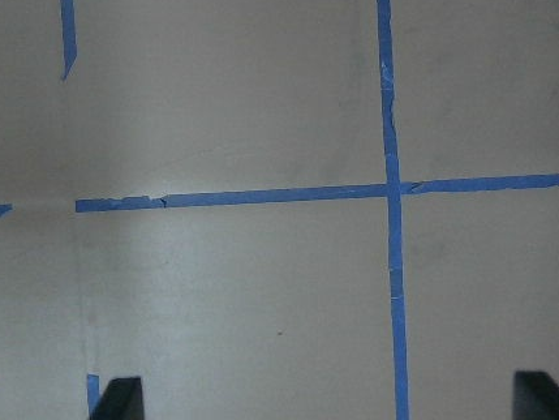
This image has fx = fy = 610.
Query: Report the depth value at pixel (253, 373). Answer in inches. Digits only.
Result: 19.3
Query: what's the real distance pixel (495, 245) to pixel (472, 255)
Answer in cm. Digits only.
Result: 1.9
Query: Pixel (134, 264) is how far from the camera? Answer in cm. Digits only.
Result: 48.4
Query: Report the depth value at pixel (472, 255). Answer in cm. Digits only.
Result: 47.0
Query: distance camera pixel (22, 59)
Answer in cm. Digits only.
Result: 46.6
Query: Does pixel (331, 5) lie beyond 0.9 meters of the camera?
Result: no
